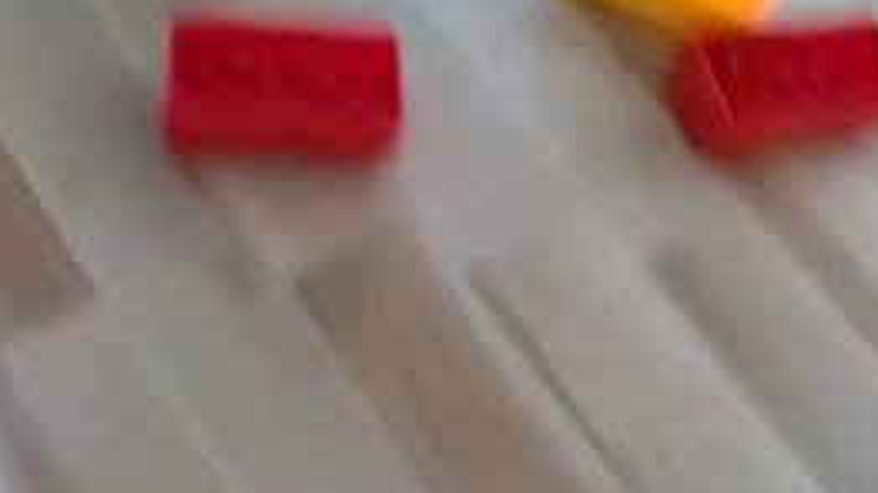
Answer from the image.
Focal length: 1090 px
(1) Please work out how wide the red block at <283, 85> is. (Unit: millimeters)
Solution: 35 mm
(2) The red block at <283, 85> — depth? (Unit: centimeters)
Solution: 29.2 cm
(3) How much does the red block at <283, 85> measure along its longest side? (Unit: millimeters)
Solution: 62 mm
